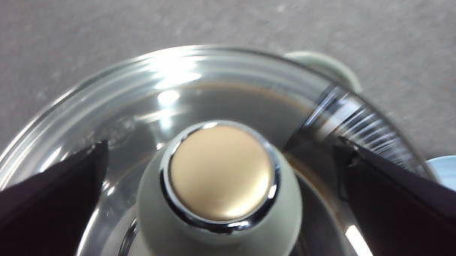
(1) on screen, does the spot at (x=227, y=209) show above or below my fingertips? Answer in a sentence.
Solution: In the camera image, the spot at (x=227, y=209) is below the fingertips.
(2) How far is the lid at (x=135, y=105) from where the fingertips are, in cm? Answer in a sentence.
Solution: The Euclidean distance from the gripper fingertips to the lid at (x=135, y=105) is 11.2 cm.
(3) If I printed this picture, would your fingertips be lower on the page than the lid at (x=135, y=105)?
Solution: Yes.
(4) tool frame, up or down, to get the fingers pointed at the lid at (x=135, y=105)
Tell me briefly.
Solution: It's down in the gripper's frame.
